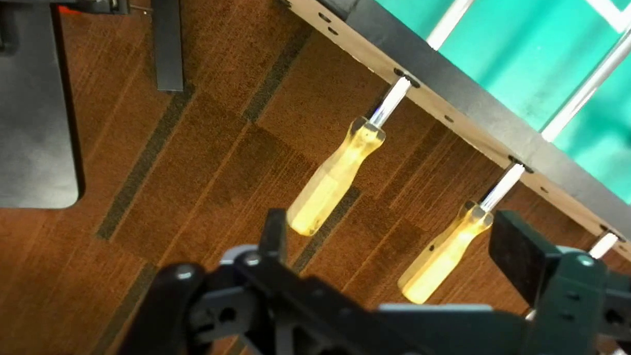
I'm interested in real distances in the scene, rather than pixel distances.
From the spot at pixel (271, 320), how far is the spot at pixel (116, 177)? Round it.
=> 1.26 m
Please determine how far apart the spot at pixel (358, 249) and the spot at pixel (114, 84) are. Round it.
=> 0.95 m
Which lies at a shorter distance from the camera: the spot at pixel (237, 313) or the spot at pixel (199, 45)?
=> The spot at pixel (237, 313)
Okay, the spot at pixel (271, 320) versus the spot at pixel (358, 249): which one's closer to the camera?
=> The spot at pixel (271, 320)
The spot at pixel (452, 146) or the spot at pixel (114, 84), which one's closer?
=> The spot at pixel (114, 84)
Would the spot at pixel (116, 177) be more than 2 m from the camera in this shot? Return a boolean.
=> False
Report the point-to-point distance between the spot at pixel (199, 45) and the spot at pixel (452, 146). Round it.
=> 0.86 m
